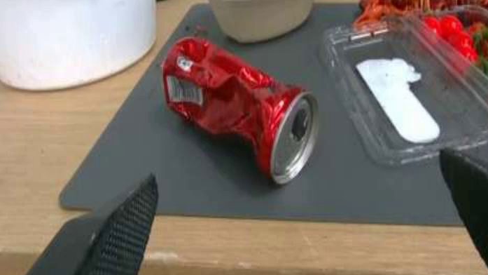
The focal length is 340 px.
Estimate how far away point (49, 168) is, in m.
0.273
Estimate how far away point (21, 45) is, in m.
0.332
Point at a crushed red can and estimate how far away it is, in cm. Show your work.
Pixel: (227, 96)
Edges: (169, 51), (311, 151)
Apparent size = √((311 - 169)² + (151 - 51)²) = 174 px
Physical size ≈ 13.2 cm
Depth = focal length × physical size / apparent size = 340 × 13.2 / 174 = 25.8 cm
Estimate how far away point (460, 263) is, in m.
0.189
